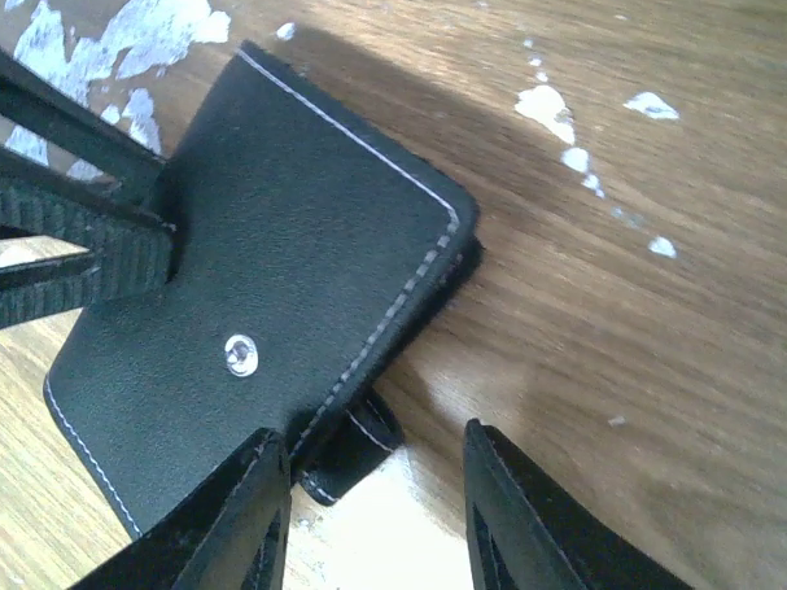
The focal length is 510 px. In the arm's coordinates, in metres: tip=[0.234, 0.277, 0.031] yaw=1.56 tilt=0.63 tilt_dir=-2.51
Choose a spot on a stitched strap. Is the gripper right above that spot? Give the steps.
Stitched strap: pixel (367, 435)
Going straight down, the gripper lands at: (403, 435)
Error right in the picture: about -0.005 m
Error up in the picture: about 0.001 m
Picture right, in the arm's axes = (cos(yaw), sin(yaw)) = (cos(1.56), sin(1.56)) = (0.011, 1.000)
Picture up, in the arm's axes = (-sin(yaw), cos(yaw)) = (-1.000, 0.011)
Move = error right * picture right + error up * picture up = -0.005 * (0.011, 1.000) + 0.001 * (-1.000, 0.011) = (-0.001, -0.005) m
Target = tip + move = (0.234, 0.277) + (-0.001, -0.005) = (0.233, 0.272) m
Length of the move = sqrt((-0.001)^2 + (-0.005)^2) = 0.005 m
Lined up (within 0.02 m)? 0.005 < 0.02, so yes
